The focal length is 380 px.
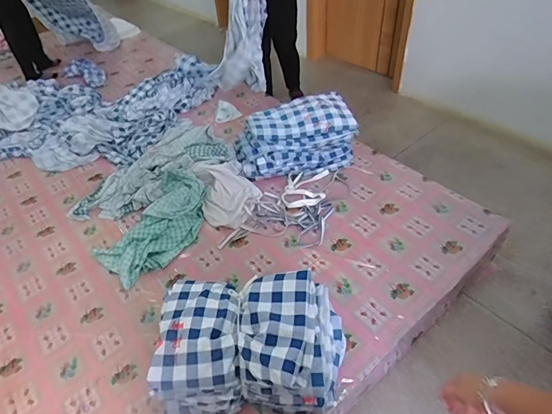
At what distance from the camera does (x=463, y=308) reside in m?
1.55

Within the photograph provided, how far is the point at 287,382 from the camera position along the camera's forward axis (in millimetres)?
920

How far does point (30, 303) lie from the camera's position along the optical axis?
1417 mm

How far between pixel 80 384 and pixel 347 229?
1.11 meters

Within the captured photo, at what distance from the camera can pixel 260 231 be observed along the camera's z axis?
1585 mm

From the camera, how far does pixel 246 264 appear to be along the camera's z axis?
4.908ft

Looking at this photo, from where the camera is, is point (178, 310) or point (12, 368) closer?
point (178, 310)

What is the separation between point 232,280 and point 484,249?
958 millimetres

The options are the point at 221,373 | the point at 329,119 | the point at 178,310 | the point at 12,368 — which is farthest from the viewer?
the point at 329,119

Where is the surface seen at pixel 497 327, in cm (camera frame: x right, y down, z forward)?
(85.2, 46.3, 149.4)

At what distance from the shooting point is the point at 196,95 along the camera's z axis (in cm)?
242.7

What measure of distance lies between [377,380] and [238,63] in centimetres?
178.2

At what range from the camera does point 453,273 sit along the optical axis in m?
1.40

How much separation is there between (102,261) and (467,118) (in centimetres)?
223.8

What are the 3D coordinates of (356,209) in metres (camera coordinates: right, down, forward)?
(0.345, 0.012, 1.650)

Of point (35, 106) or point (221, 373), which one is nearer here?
point (221, 373)

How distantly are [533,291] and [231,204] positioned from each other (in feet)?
4.24

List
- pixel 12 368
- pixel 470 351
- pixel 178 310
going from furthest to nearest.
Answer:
1. pixel 470 351
2. pixel 12 368
3. pixel 178 310

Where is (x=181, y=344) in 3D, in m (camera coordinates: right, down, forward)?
(-0.259, 0.376, 1.023)

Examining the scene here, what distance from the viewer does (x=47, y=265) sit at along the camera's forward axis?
5.034 feet

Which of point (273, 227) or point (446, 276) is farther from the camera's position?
point (273, 227)

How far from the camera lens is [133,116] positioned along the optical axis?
2.22 meters

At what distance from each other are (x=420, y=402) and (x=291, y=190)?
3.147 ft
